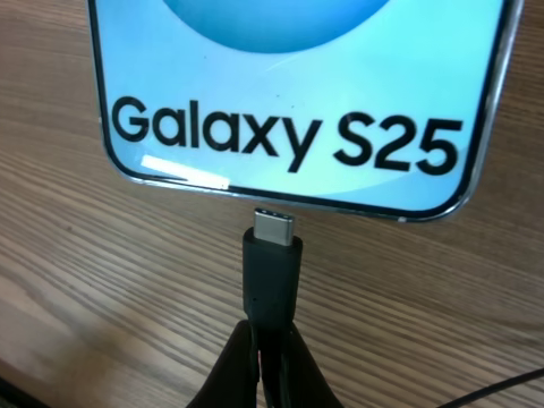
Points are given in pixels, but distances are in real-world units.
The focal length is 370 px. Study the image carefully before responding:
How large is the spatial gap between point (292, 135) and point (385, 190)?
18mm

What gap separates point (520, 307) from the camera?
222mm

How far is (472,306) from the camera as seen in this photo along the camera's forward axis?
0.231m

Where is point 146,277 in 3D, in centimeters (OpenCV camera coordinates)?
(-10.4, 6.1, 30.5)

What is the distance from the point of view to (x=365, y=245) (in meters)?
0.248

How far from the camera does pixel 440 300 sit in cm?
23.6

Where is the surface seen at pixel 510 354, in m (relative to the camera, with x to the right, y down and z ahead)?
(0.147, 0.092, 0.226)

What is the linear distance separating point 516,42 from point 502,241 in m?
0.117

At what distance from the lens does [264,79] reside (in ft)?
0.206

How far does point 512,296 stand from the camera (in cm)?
22.3

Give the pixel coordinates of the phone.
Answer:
(299,103)

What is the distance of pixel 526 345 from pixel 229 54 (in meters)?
0.253

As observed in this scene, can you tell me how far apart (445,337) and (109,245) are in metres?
0.268

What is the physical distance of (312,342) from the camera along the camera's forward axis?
0.869 feet

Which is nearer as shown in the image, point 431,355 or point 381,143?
point 381,143

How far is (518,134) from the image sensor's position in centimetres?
21.5

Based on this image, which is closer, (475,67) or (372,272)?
(475,67)

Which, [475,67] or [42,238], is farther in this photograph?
[42,238]
